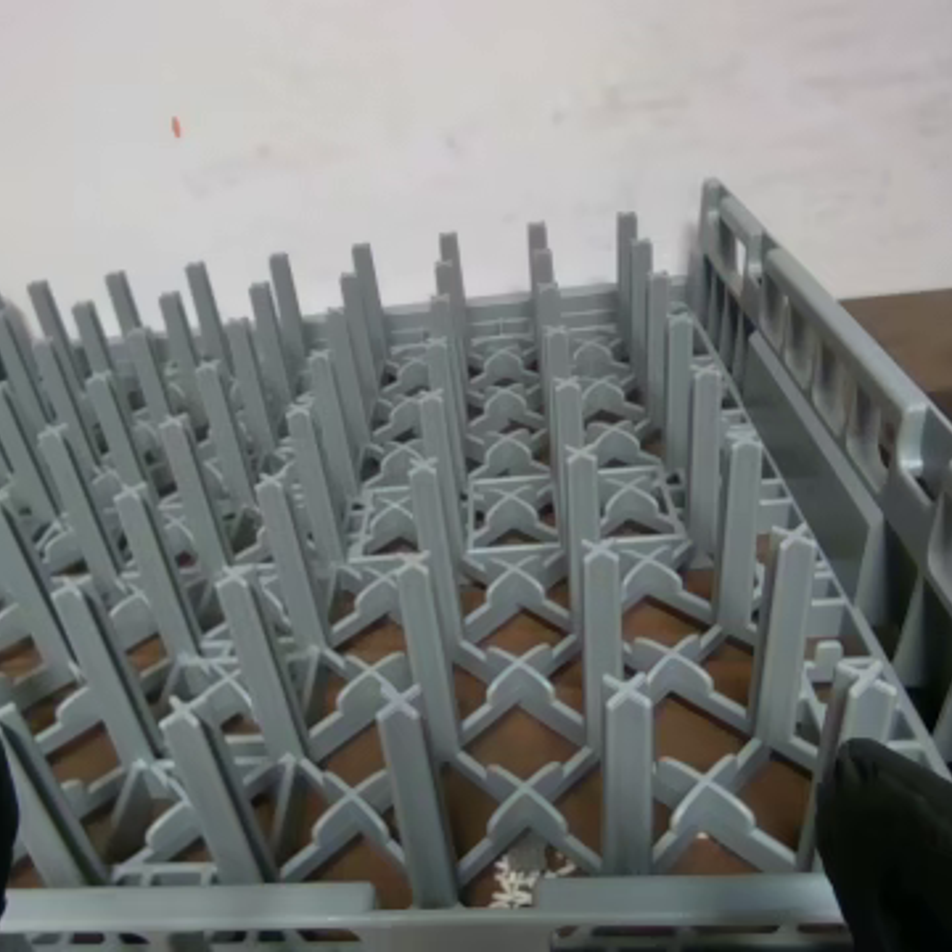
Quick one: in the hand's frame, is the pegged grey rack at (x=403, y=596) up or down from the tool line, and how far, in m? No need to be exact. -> down 0.07
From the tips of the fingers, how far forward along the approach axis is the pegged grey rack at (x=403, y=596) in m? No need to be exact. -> 0.15
